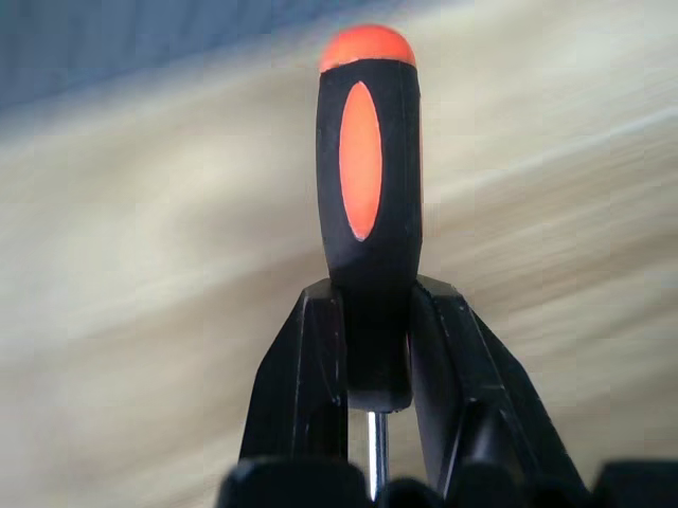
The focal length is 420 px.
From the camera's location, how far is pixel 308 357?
70mm

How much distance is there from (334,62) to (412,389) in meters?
0.073

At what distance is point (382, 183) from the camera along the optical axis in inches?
3.24

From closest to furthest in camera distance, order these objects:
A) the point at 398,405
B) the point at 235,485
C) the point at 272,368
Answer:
the point at 235,485 → the point at 272,368 → the point at 398,405

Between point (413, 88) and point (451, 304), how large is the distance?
44mm

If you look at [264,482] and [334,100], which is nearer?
[264,482]

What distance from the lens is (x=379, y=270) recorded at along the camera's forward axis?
0.084m

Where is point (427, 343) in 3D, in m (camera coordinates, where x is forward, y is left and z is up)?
(0.078, -0.016, -0.016)

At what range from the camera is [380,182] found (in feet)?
0.269

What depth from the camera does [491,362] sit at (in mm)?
68

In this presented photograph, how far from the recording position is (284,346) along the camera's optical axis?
7.3cm

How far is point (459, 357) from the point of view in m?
0.068

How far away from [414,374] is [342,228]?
0.115 ft

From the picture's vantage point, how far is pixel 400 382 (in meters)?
0.092

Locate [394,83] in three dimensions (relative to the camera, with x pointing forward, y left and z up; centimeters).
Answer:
(8.1, -1.1, 3.4)

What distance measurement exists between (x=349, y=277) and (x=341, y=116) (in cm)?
3.2

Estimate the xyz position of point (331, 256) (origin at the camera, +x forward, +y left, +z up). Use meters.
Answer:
(0.090, 0.002, 0.000)

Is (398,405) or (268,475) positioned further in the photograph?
(398,405)

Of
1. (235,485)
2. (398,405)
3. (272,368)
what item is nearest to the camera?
(235,485)

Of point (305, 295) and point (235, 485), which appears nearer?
point (235, 485)

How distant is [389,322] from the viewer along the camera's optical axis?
8.7 centimetres

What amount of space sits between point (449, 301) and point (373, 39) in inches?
2.11
